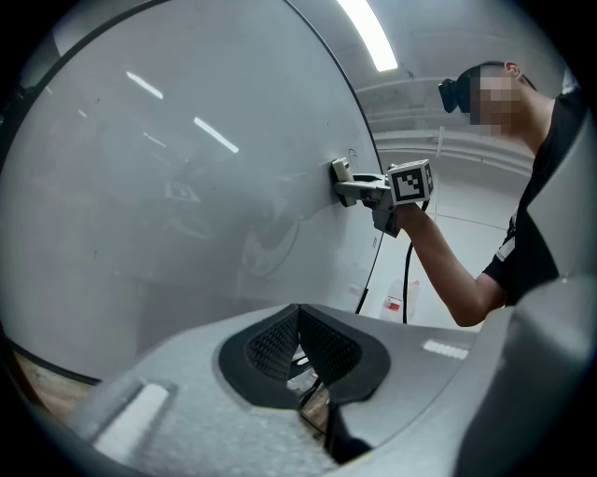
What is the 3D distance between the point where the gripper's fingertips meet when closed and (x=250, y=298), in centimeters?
15.0

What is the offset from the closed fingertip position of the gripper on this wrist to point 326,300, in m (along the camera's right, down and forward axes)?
(0.083, 0.151, 0.315)

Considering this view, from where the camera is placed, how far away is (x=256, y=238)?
210 millimetres

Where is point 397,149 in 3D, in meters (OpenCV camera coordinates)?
(1.221, -1.081, 1.357)

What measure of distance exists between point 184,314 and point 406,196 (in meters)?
0.390

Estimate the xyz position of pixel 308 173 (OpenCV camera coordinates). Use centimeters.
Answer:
(1.9, -12.5, 26.4)

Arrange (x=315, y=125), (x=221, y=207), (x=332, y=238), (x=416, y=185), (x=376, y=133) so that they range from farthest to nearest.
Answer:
(x=376, y=133) > (x=332, y=238) > (x=315, y=125) > (x=416, y=185) > (x=221, y=207)

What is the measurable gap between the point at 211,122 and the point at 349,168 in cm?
28.9

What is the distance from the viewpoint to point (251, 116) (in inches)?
6.32

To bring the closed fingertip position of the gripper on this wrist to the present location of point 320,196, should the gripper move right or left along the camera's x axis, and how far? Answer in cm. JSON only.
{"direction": "right", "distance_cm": 4.0}

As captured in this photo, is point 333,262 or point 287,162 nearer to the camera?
point 287,162

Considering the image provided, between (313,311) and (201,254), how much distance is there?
150 millimetres

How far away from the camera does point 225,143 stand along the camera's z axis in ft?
0.486

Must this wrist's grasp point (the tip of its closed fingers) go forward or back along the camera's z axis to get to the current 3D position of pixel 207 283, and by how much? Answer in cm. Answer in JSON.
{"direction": "forward", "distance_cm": 5.6}

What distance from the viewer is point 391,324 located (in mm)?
67

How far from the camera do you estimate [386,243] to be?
1.394m

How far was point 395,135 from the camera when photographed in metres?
1.225

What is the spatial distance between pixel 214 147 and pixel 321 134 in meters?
0.231

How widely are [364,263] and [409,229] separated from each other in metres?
0.434

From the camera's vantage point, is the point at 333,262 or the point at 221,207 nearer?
the point at 221,207

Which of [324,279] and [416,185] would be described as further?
[324,279]

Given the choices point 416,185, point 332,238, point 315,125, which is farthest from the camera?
point 332,238

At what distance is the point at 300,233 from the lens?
0.278 metres

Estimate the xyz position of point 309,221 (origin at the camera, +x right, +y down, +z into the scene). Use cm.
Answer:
(2.2, -3.3, 29.0)

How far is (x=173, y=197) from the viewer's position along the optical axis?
0.400ft

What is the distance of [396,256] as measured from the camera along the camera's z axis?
128.3 centimetres

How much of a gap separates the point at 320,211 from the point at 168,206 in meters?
0.273
